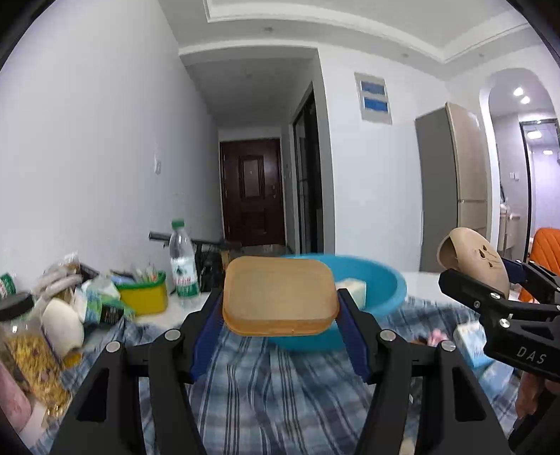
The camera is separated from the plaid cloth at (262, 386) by 0.24 m.
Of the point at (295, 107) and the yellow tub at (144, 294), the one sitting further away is the point at (295, 107).
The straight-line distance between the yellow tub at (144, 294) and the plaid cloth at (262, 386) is 0.36 m.
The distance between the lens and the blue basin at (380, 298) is 0.40 m.
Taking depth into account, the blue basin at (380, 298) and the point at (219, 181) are 4.07 m apart.
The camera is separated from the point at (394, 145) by 1.66 m.
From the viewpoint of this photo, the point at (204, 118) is 2.71 m away.
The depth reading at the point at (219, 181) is 4.08 m.
